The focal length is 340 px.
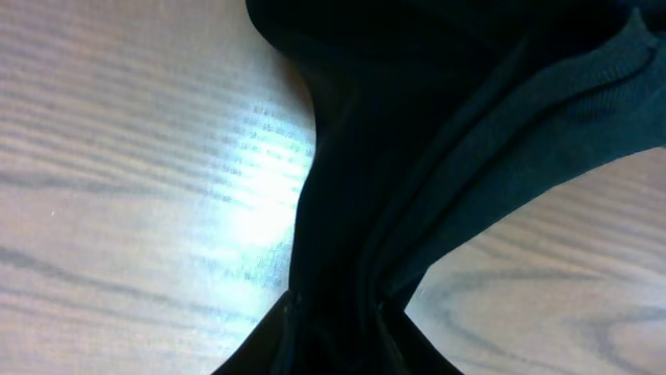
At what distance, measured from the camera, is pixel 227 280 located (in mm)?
186

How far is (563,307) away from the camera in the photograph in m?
0.203

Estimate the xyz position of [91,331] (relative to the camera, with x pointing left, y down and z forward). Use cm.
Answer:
(14.5, 8.5, 19.8)

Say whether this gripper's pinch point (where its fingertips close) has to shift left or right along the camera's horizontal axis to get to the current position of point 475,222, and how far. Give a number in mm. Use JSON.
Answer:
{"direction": "right", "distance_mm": 70}

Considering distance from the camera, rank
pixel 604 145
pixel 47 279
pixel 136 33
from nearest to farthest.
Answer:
pixel 136 33 < pixel 604 145 < pixel 47 279

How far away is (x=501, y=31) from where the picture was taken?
13.8 cm

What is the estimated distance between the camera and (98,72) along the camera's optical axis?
0.140 m

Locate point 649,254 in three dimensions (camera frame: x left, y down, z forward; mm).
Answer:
(-177, 38, 188)

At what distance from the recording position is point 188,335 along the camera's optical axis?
0.202 meters

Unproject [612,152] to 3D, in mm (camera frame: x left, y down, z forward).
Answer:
(-133, -17, 160)

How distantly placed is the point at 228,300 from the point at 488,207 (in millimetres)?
149

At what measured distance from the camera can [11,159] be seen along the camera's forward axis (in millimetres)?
154

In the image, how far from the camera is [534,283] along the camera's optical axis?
7.64 inches

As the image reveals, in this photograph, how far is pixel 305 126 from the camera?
5.99 inches

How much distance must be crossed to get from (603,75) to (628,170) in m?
0.053

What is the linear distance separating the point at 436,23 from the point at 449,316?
0.526ft

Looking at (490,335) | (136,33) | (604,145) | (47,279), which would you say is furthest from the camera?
(490,335)

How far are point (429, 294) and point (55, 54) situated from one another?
0.212m

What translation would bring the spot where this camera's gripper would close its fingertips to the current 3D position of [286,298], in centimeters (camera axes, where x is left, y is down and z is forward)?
(1.2, -0.5, -0.9)

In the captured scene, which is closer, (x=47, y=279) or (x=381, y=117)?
(x=381, y=117)

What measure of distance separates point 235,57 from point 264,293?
4.89 inches

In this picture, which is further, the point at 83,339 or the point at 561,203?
the point at 83,339

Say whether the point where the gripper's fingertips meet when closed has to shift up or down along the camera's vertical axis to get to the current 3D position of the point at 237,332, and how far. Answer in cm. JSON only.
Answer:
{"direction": "down", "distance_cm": 5.3}

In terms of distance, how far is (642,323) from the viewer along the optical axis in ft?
0.690

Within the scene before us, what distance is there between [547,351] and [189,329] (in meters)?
0.227

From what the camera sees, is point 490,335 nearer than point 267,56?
No

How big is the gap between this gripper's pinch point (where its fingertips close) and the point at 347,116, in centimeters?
8.3
